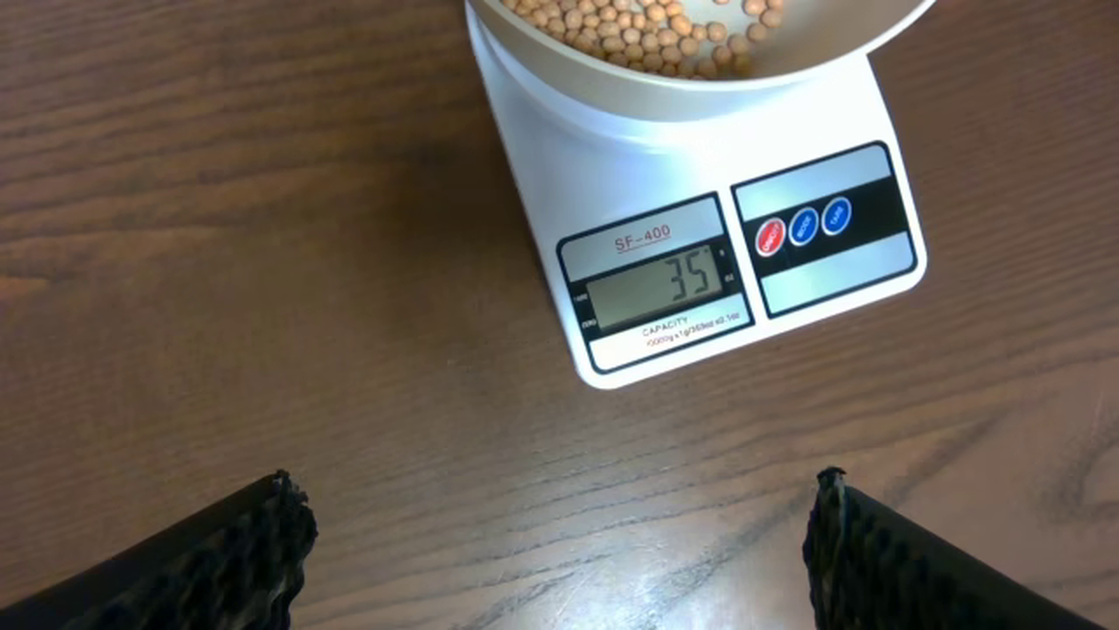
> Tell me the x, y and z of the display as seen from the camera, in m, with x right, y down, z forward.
(0.043, -0.014, 0.223)
